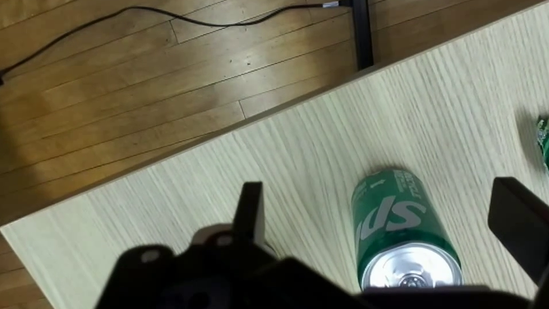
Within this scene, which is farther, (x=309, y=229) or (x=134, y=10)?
(x=134, y=10)

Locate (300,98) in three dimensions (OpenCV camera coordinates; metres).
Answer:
(0.020, -0.042, 0.319)

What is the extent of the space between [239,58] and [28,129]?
624 millimetres

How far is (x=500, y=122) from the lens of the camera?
0.288 m

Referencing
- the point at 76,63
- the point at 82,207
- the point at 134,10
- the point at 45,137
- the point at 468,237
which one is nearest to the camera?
the point at 468,237

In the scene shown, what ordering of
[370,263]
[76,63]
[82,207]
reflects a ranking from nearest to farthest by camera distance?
[370,263] < [82,207] < [76,63]

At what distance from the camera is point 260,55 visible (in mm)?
1016

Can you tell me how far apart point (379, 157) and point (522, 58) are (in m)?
0.116

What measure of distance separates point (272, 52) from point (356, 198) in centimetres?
76.6

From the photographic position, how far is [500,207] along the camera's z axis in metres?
0.147

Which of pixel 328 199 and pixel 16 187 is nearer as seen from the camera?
pixel 328 199

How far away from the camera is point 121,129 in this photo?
1140 millimetres

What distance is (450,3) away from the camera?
912 mm

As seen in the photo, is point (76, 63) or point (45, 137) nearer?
point (76, 63)

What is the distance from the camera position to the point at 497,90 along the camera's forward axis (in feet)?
0.924

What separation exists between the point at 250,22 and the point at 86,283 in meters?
0.750

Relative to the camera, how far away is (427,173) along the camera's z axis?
30.9 cm

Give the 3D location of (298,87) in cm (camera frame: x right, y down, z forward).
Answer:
(5.9, -16.5, 102.6)

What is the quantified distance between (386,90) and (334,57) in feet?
2.365

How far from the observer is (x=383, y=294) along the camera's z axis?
91 mm

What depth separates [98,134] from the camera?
115.5cm

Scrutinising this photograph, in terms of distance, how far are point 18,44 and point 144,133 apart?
0.381 metres

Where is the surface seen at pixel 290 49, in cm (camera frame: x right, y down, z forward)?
(3.8, -25.0, 100.0)
